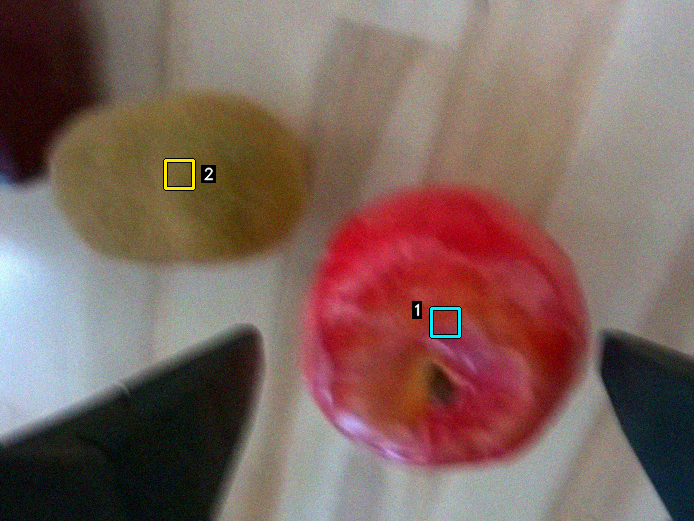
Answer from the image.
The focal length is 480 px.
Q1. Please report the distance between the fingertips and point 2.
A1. Approximately 8.1cm

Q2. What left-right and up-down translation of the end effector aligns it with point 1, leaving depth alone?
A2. Right 0.2cm / up 0.8cm

